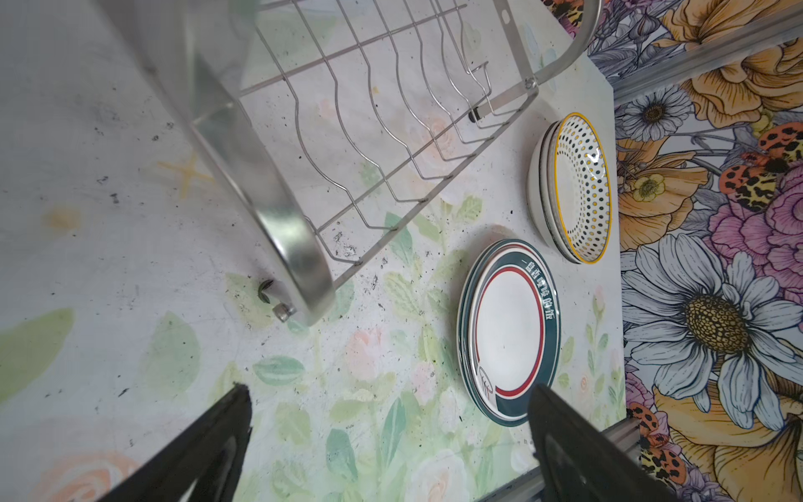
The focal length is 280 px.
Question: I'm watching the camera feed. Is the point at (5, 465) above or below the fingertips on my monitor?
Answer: below

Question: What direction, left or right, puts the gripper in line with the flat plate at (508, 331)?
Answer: right

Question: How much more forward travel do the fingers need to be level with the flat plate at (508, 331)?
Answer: 0.202 m

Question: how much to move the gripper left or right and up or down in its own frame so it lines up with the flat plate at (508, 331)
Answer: 0.143 m right and 0.159 m down

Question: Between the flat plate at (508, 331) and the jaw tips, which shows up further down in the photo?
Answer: the jaw tips

